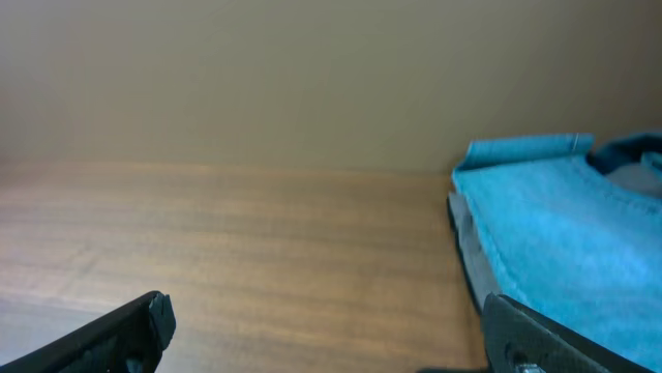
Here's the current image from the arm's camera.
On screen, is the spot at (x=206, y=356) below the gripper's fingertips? yes
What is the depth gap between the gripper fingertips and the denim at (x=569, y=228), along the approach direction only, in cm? 26
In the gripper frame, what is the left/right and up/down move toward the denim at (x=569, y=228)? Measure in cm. right 28 / down 13
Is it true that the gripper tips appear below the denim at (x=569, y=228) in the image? yes
